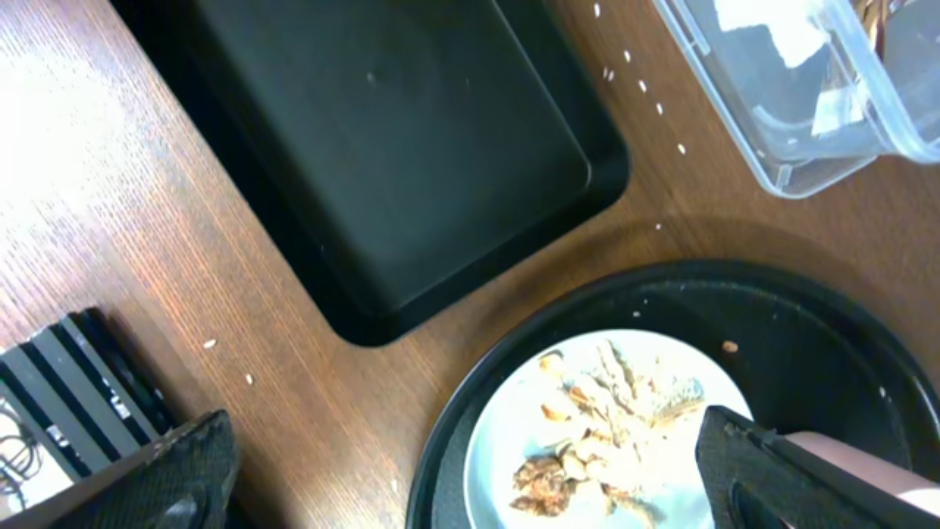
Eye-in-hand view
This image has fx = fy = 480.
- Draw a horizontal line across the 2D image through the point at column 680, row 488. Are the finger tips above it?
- yes
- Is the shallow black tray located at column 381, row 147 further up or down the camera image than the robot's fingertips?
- up
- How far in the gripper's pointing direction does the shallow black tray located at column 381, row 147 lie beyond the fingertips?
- 217 mm
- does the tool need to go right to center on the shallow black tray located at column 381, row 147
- no
